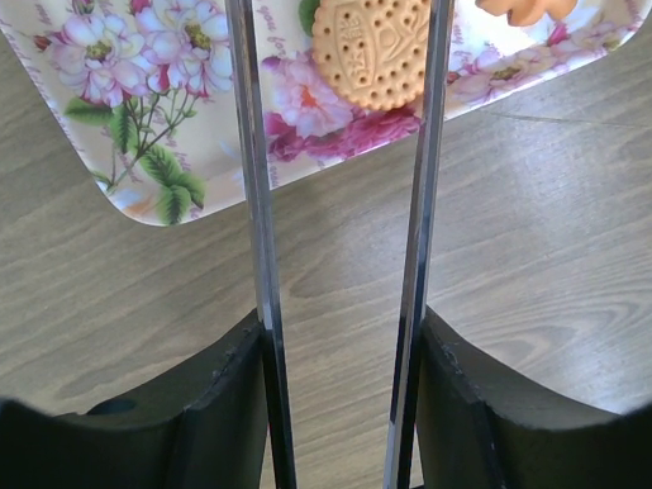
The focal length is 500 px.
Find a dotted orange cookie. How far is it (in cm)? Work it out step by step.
Location: (370, 29)
Edges: (312, 30), (426, 39)
Apparent size = sqrt((426 - 312)^2 + (39 - 30)^2) = 114 px
True size ≈ 4.0 cm
Distance from the camera = focal length * true size / apparent size = 500 * 4.0 / 114 = 17.5 cm
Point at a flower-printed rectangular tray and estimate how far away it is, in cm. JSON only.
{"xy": [117, 31], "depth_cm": 17.9}
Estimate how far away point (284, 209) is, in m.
0.21
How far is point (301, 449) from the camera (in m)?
0.27
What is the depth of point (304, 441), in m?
0.27
